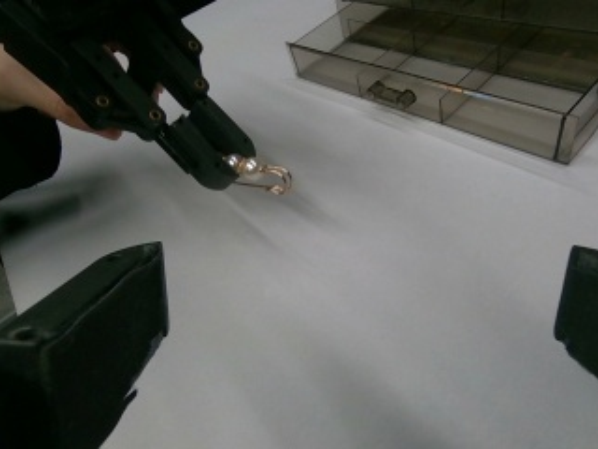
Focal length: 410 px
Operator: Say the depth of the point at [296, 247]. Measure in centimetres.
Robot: 22.3 cm
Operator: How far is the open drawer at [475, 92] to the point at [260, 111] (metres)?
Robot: 0.171 m
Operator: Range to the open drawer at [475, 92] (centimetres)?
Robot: 22.3 cm
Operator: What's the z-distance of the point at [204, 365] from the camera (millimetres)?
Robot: 191 mm
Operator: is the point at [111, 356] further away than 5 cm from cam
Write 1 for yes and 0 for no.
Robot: 1
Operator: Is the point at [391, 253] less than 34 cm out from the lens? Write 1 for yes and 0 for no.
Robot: 1
